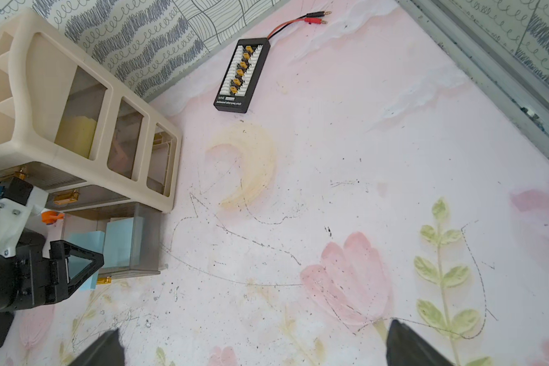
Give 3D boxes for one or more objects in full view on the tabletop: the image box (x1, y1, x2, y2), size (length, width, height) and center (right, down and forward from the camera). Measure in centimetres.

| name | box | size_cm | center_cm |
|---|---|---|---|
| black parallel charging board | [214, 38, 270, 113] | [14.2, 6.8, 1.9] | [-6.0, -18.6, 52.7] |

